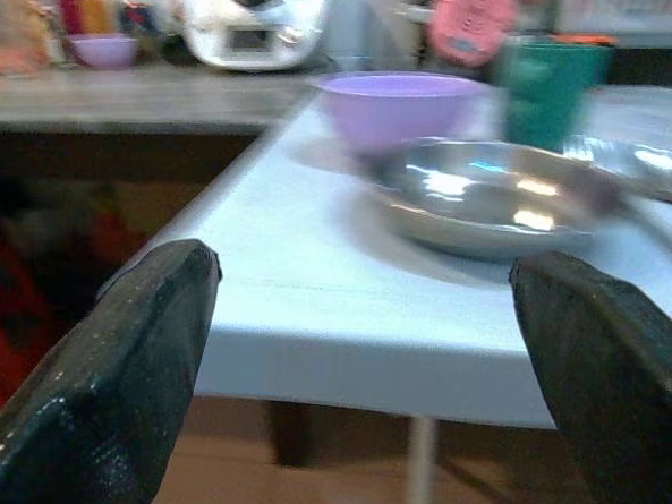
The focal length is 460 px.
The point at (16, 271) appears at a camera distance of 1061 millimeters.
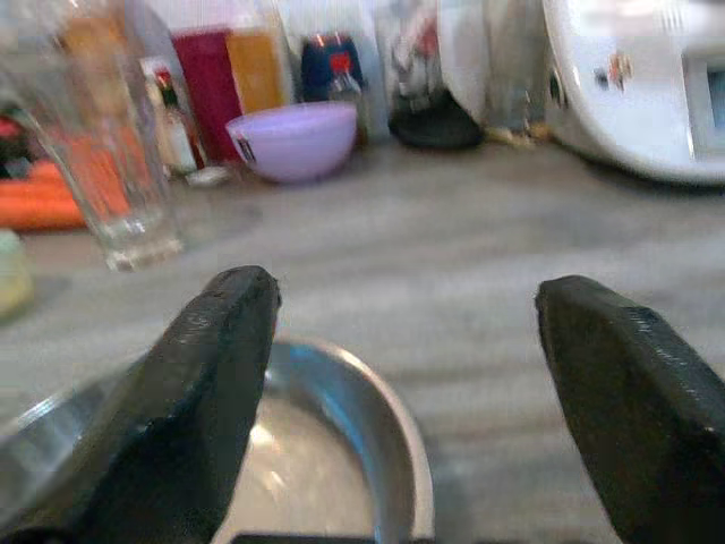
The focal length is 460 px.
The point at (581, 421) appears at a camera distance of 85 millimeters.
